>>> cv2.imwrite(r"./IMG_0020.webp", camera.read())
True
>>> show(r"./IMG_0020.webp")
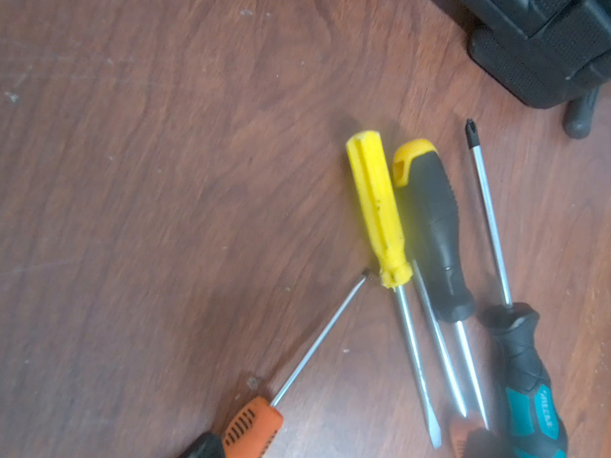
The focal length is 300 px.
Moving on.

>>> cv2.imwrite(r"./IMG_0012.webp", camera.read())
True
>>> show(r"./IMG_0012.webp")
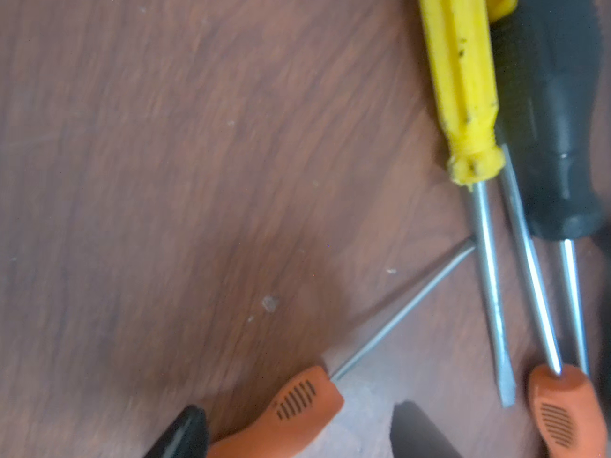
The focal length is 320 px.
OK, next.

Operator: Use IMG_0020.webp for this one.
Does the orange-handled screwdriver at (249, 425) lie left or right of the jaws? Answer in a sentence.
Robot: The lateral correction needed for the orange-handled screwdriver at (249, 425) is to the left.
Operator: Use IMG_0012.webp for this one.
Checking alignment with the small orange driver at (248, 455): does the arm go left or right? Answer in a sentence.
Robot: The small orange driver at (248, 455) lies to the gripper's left.
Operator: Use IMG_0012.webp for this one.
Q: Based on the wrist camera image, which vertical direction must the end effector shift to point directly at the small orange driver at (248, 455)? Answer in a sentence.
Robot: As shown by the wrist cam, the gripper reaches the small orange driver at (248, 455) in aim by moving down.
